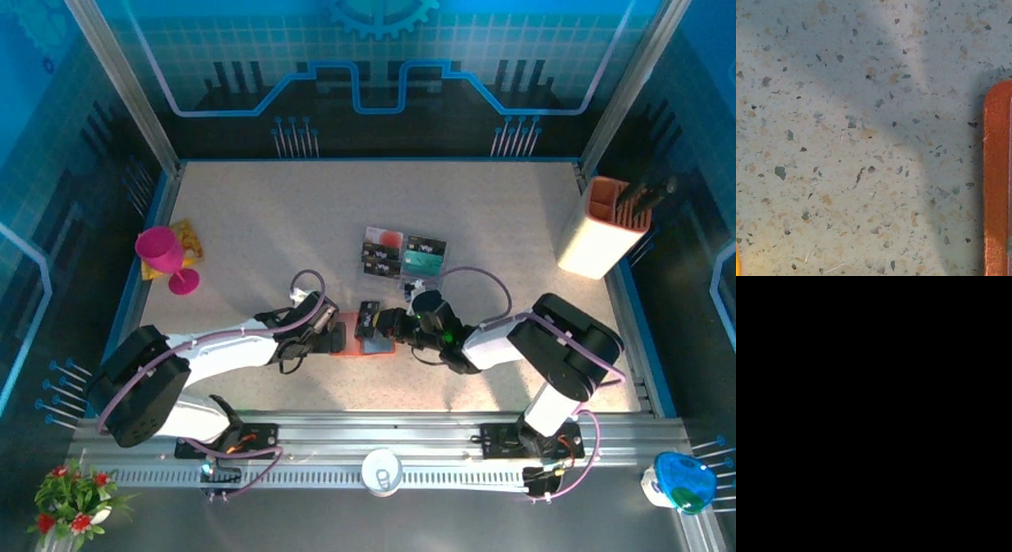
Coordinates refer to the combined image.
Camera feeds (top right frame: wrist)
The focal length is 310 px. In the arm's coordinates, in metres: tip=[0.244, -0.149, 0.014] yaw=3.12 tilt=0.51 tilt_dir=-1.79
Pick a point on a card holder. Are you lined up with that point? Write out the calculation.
Card holder: at (995, 210)
Spot straight below the gripper: (886, 253)
Gap right in the picture ≈ 0.036 m
Gap up in the picture ≈ 0.014 m
Picture right, in the arm's axes = (cos(yaw), sin(yaw)) = (cos(3.12), sin(3.12)) = (-1.000, 0.022)
Picture up, in the arm's axes = (-sin(yaw), cos(yaw)) = (-0.022, -1.000)
Move = gap right · picture right + gap up · picture up = 0.036 · (-1.000, 0.022) + 0.014 · (-0.022, -1.000) = (-0.036, -0.013) m
Goal = tip + move = (0.244, -0.149) + (-0.036, -0.013) = (0.208, -0.162) m
Length of the move = √((-0.036)² + (-0.013)²) = 0.038 m
Lined up (within 0.02 m)? 0.038 ≥ 0.02, so no
